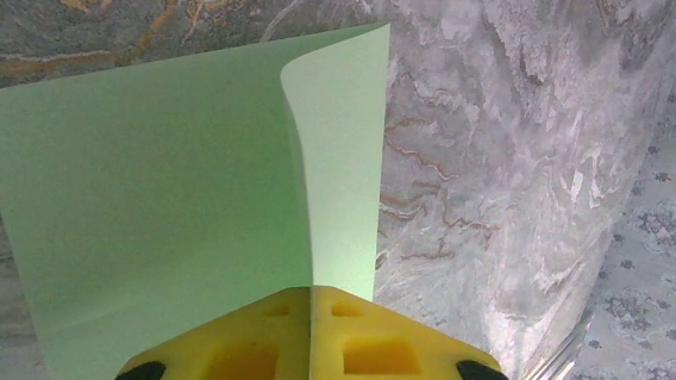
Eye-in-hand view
Fingertips to the thin pale-green paper sheet at column 171, row 191, what's the distance?
3.7 centimeters away.
